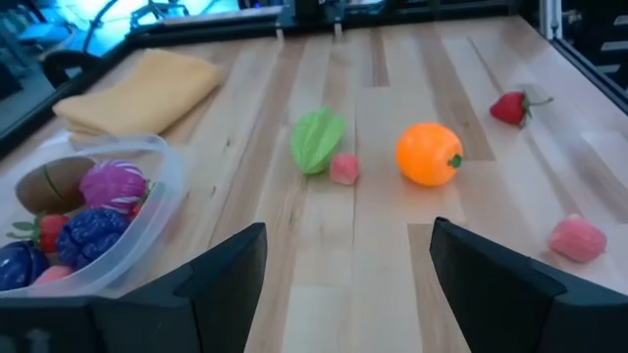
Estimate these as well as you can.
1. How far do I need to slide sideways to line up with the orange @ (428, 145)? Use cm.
Right 8.2 centimeters.
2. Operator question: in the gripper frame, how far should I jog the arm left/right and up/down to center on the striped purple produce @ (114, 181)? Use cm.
Left 18.4 centimeters, down 3.8 centimeters.
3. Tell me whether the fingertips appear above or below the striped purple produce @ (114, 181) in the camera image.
Below.
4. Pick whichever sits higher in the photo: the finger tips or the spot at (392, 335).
The finger tips.
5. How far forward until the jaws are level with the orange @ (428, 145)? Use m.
About 0.163 meters.
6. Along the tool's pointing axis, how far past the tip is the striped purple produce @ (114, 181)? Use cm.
About 15.6 centimeters.
